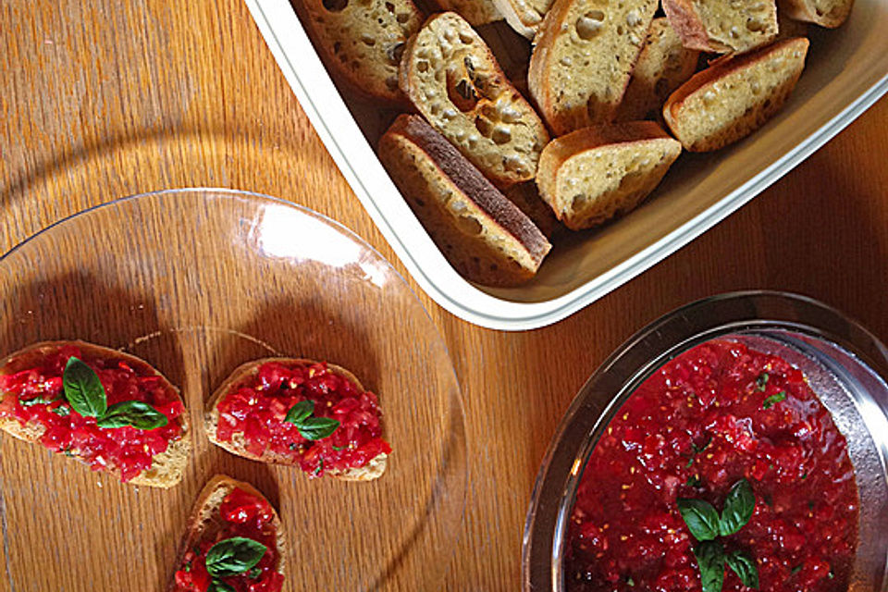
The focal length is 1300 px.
To grasp the toasted baguette slice near (268, 454), what opening width is needed in inches? Use a full sentence.
The true width of the toasted baguette slice near (268, 454) is 2.0 in.
How far is the basil sprig near (97, 400) to the green basil leaf near (132, 416) in inches? Use a full sentence.
The basil sprig near (97, 400) and the green basil leaf near (132, 416) are 0.7 in apart.
The toasted baguette slice near (268, 454), length end to end in inches? Use a full sentence.
Measured along its longest side, the toasted baguette slice near (268, 454) is about 3.4 in.
